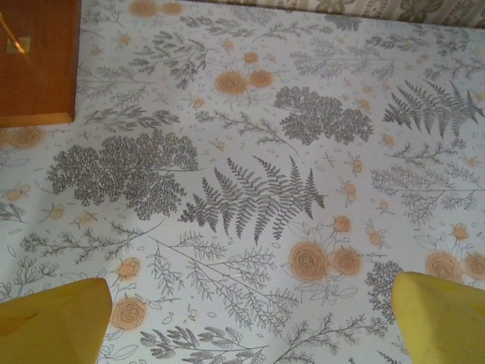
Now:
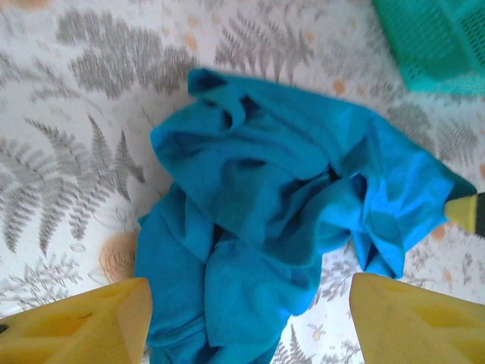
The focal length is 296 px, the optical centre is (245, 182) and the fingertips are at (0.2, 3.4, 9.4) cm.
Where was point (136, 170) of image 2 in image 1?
[318, 196]
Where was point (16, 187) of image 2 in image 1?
[244, 197]
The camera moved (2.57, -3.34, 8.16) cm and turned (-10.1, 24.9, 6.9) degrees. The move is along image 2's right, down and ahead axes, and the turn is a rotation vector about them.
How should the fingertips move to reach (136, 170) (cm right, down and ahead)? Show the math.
Same point in image 1: (318, 196)
Lens distortion: small
With the camera's turn undone = (318, 196) rotated by (10.1, -24.9, -6.9) degrees = (185, 142)
Shift in x = 185 - 136 = 49 px
Pixels from centre = 185 - 245 = -60 px
Depth = (focal length × move right - pixels from centre × move ahead) / shift = (296 × 2.57 - (-60) × 8.16) / 49 = (760.72 - (-489.6)) / 49 = 1250.32 / 49 = 25.5 cm
Right of the camera = (x - centre x) × depth / focal length = (136 - 245) × 25.5 / 296 = -9.4 cm
Down from the camera = (y - centre y) × depth / focal length = (170 - 182) × 25.5 / 296 = -1.0 cm
Offset = (right, down, depth) - fingertips = (-9.4, -1.0, 25.5) - (0.2, 3.4, 9.4) = (-9.6, -4.4, 16.1) cm
Between the fingers? no
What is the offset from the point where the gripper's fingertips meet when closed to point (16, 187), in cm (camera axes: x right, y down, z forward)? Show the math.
Same point in image 1: (244, 197)
Lens distortion: small
With the camera's turn undone = (244, 197) rotated by (10.1, -24.9, -6.9) degrees = (105, 151)
Shift in x = 105 - 16 = 89 px
Pixels from centre = 105 - 245 = -140 px
Depth = (focal length × move right - pixels from centre × move ahead) / shift = (296 × 2.57 - (-140) × 8.16) / 89 = (760.72 - (-1142.4)) / 89 = 1903.12 / 89 = 21.4 cm
Right of the camera ≈ -16.8 cm
Down from the camera ≈ 0.4 cm
Offset = (right, down, depth) - fingertips = (-16.8, 0.4, 21.4) - (0.2, 3.4, 9.4) = (-17.0, -3.0, 12.0) cm
Between the fingers? no
